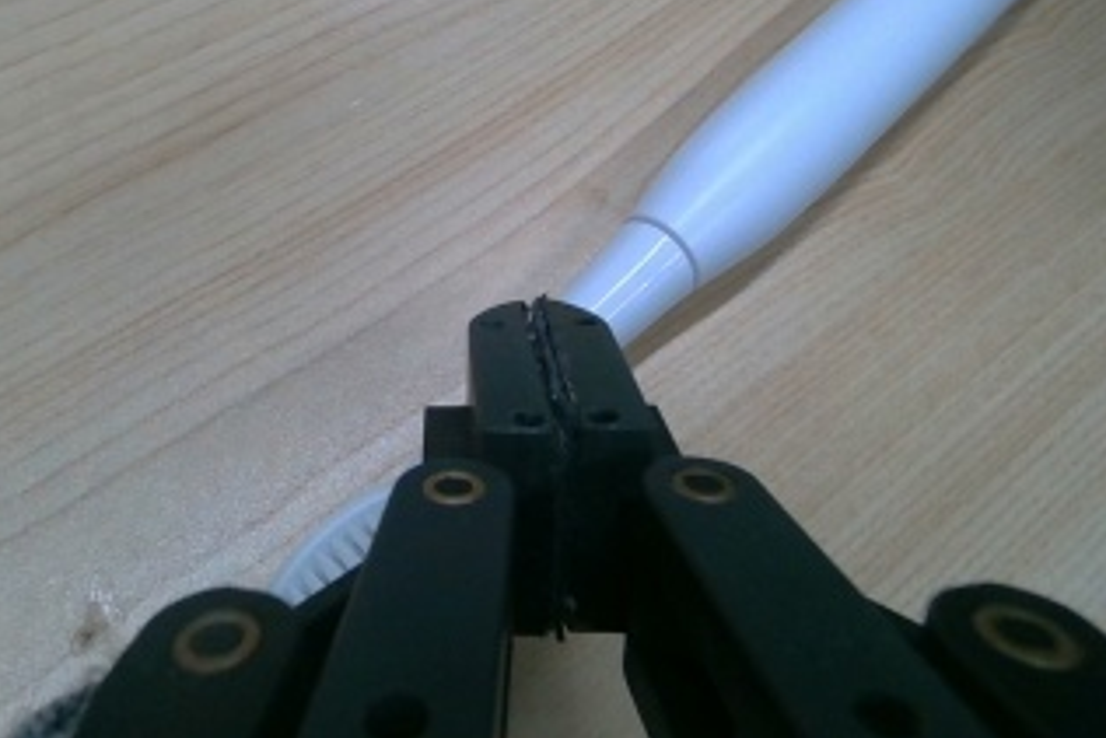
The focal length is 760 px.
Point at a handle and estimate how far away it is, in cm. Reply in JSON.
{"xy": [827, 96], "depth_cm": 13.6}
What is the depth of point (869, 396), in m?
0.133
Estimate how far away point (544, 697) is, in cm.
11.1
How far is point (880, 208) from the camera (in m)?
0.149
